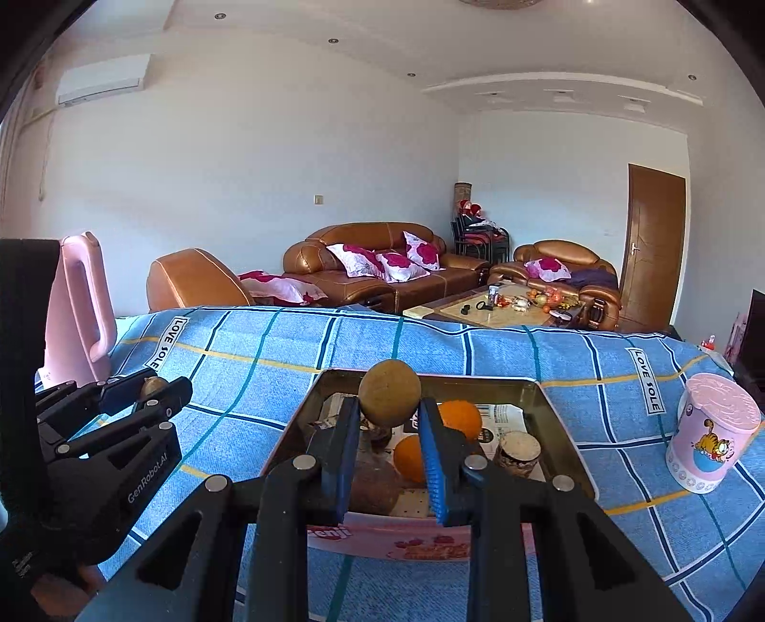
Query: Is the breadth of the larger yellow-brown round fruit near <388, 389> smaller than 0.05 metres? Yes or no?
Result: yes
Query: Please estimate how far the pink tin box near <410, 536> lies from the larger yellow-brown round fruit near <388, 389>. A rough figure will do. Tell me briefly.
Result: Around 0.09 metres.
